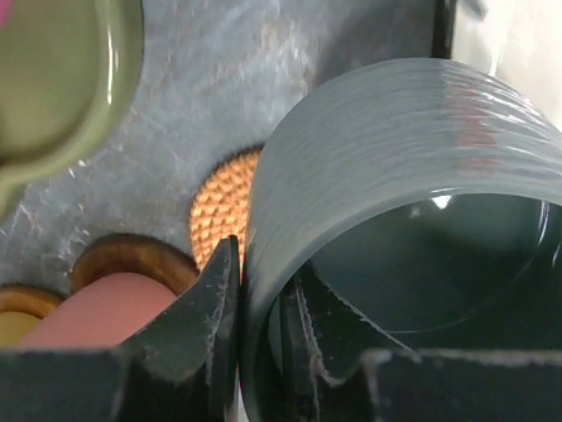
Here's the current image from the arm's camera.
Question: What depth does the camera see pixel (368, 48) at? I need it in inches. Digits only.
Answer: 8.0

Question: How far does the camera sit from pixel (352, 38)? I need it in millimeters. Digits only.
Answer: 201

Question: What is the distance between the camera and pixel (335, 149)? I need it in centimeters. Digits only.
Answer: 11.9

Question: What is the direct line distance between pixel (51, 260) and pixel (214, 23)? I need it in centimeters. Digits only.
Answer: 17.0

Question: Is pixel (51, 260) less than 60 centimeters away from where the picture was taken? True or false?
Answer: true

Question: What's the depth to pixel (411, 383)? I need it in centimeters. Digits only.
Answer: 3.4

